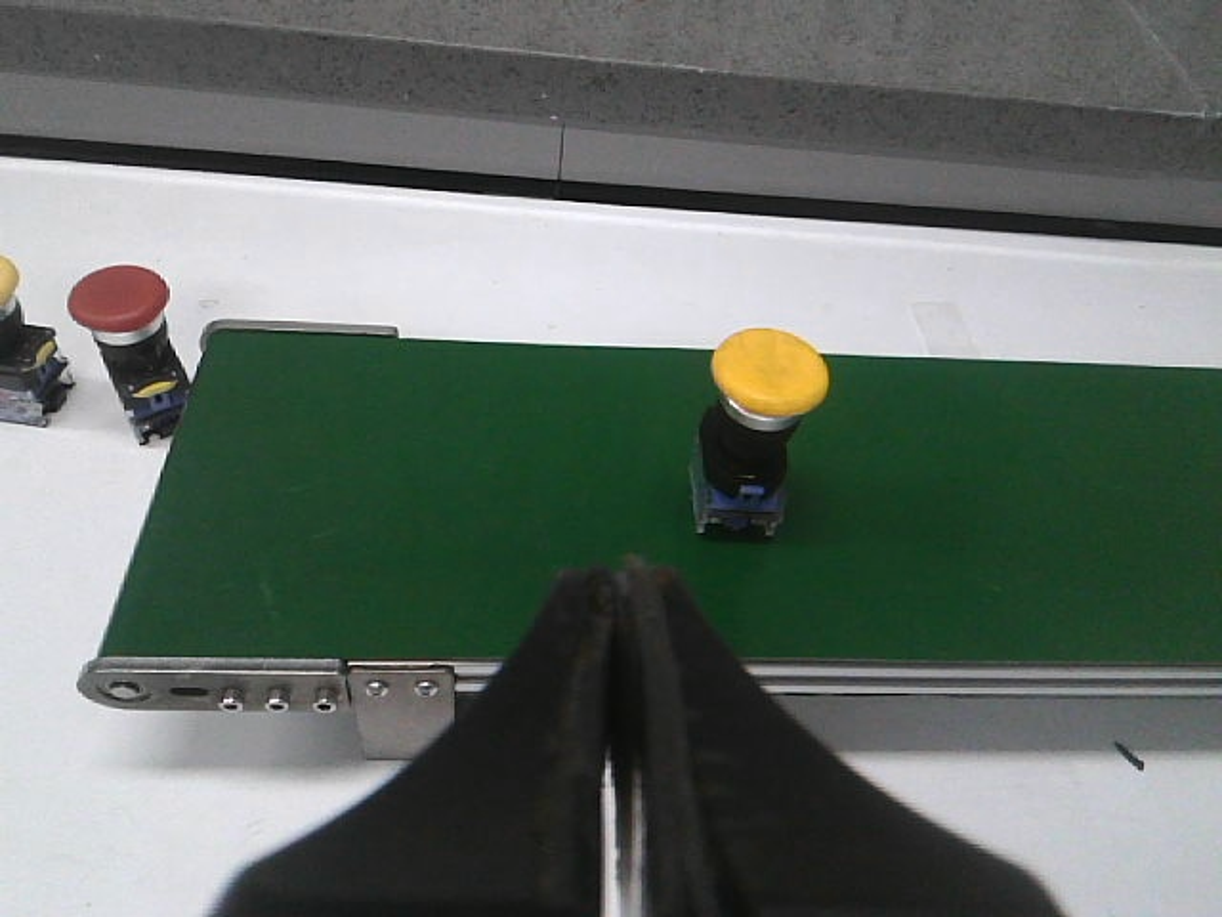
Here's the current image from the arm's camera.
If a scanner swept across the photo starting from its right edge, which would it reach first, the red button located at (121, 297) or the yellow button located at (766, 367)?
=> the yellow button
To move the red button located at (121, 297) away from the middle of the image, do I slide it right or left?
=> left
